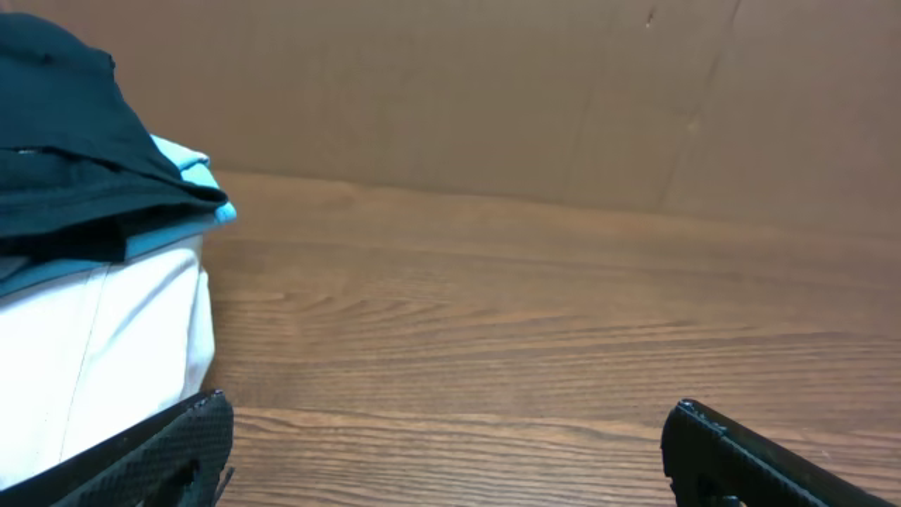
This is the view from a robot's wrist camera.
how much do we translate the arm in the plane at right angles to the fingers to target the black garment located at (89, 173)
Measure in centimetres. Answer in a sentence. The alignment correction needed for the black garment located at (89, 173) in the gripper frame is 18.6 centimetres to the left and 0.7 centimetres up.
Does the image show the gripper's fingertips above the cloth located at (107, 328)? No.
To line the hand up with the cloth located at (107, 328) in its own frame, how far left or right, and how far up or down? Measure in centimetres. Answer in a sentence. The sideways and vertical offset from the gripper's axis to the cloth located at (107, 328) is 16.5 centimetres to the left and 5.6 centimetres down.
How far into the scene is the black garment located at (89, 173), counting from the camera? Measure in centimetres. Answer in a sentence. The depth at the black garment located at (89, 173) is 23.2 centimetres.
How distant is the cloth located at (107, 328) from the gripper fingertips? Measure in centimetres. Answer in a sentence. The separation between the fingertips and the cloth located at (107, 328) measures 20.5 centimetres.
